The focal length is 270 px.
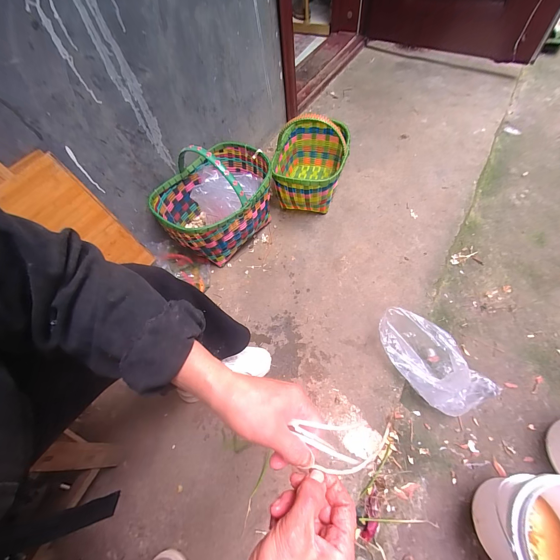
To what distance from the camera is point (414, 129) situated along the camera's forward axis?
1199 millimetres

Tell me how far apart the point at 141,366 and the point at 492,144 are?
146.5 cm

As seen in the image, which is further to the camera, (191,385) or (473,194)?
(473,194)

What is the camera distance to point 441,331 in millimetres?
651

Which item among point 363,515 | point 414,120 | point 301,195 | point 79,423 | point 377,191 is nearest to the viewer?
point 363,515

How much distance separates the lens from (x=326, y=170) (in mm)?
1104

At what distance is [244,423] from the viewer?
0.247m

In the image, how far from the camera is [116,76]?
64.8cm

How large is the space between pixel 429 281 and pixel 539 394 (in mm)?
383

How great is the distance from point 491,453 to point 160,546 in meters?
0.789

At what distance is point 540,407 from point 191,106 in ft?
4.242

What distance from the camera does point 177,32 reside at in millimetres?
711

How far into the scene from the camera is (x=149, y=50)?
2.275 ft

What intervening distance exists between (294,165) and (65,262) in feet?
3.300

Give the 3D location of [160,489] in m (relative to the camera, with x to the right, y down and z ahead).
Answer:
(-0.279, 0.489, 0.637)

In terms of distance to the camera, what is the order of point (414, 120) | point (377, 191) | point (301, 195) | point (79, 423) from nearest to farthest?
point (79, 423), point (301, 195), point (377, 191), point (414, 120)

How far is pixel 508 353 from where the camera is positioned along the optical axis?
76.7 cm

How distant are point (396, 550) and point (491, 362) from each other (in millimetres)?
519

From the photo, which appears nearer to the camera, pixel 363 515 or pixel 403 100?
pixel 363 515

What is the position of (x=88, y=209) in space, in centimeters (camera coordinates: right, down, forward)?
(-44.0, -16.2, 62.6)

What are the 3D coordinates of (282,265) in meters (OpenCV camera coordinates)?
(0.010, -0.050, 0.928)

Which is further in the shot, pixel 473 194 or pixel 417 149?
pixel 417 149

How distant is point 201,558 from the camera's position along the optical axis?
57.9 centimetres
